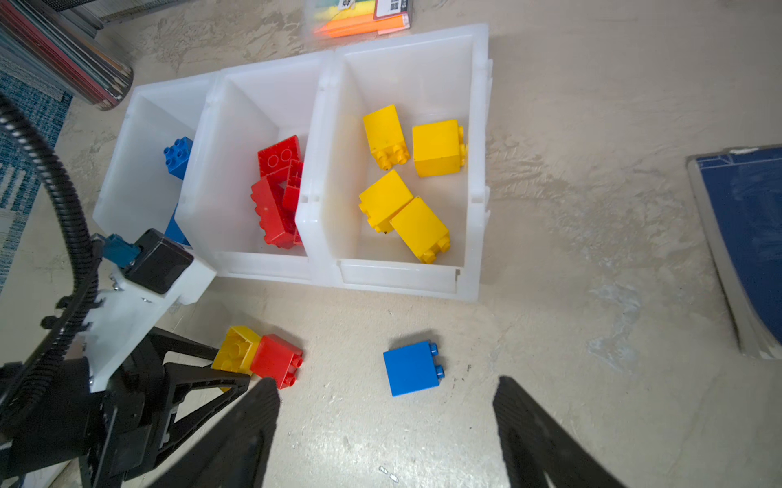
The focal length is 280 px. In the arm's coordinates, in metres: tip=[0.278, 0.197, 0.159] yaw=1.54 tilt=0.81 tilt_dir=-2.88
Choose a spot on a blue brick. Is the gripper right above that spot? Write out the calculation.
Blue brick: pixel (414, 371)
Where the gripper would land: (433, 359)
Gap right in the image ≈ -0.016 m
Gap up in the image ≈ -0.008 m
Image right, in the arm's axes = (cos(yaw), sin(yaw)) = (cos(1.54), sin(1.54)) = (0.031, 1.000)
Image up, in the arm's axes = (-sin(yaw), cos(yaw)) = (-1.000, 0.031)
Move = gap right × image right + gap up × image up = -0.016 × (0.031, 1.000) + (-0.008) × (-1.000, 0.031) = (0.008, -0.016) m
Target = tip + move = (0.278, 0.197) + (0.008, -0.016) = (0.286, 0.181) m
Length of the move = √(0.008² + (-0.016)²) = 0.018 m
Lined up (within 0.02 m)? 0.018 < 0.02, so yes
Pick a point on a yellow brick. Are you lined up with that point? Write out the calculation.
Yellow brick: pixel (422, 231)
Where the gripper would land: (433, 359)
Gap right in the image ≈ -0.001 m
Gap up in the image ≈ 0.091 m
Image right, in the arm's axes = (cos(yaw), sin(yaw)) = (cos(1.54), sin(1.54)) = (0.031, 1.000)
Image up, in the arm's axes = (-sin(yaw), cos(yaw)) = (-1.000, 0.031)
Move = gap right × image right + gap up × image up = -0.001 × (0.031, 1.000) + 0.091 × (-1.000, 0.031) = (-0.091, 0.002) m
Target = tip + move = (0.278, 0.197) + (-0.091, 0.002) = (0.187, 0.199) m
Length of the move = √((-0.091)² + 0.002²) = 0.091 m
Lined up (within 0.02 m)? 0.091 ≥ 0.02, so no
